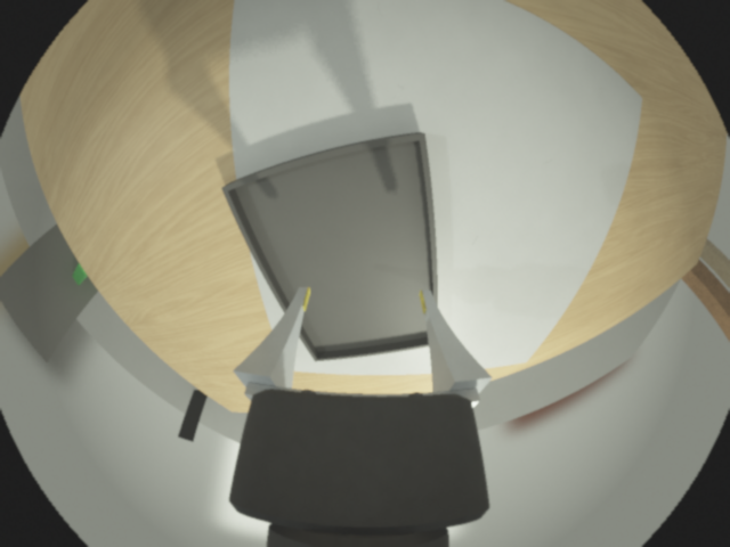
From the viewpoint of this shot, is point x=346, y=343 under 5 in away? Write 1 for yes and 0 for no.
0

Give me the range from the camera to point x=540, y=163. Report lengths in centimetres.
roughly 12.2 cm

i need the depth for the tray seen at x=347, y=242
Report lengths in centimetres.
roughly 15.6 cm

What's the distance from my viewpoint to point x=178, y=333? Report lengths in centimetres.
roughly 22.8 cm

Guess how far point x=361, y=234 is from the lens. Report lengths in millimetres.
roughly 153 mm

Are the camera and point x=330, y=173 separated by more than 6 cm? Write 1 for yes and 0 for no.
1

